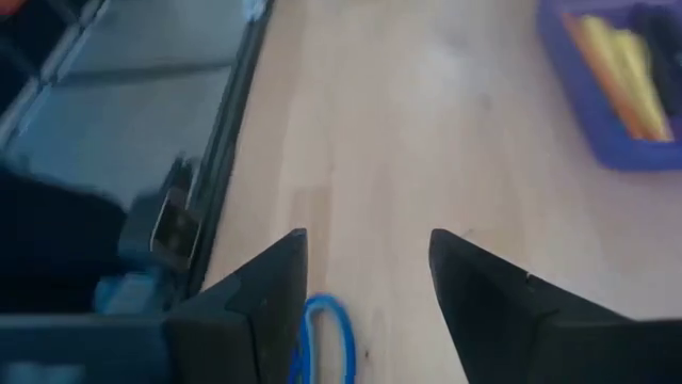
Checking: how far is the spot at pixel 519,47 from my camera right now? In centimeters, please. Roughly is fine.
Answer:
That's 34 centimeters.
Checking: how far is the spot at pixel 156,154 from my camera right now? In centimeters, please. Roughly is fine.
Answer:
That's 140 centimeters.
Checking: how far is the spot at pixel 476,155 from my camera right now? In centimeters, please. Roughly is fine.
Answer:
That's 28 centimeters.
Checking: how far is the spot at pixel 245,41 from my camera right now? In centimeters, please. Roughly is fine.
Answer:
That's 42 centimeters.
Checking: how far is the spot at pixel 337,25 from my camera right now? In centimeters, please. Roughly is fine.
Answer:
That's 41 centimeters.
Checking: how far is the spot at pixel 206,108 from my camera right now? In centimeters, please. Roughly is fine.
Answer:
That's 149 centimeters.
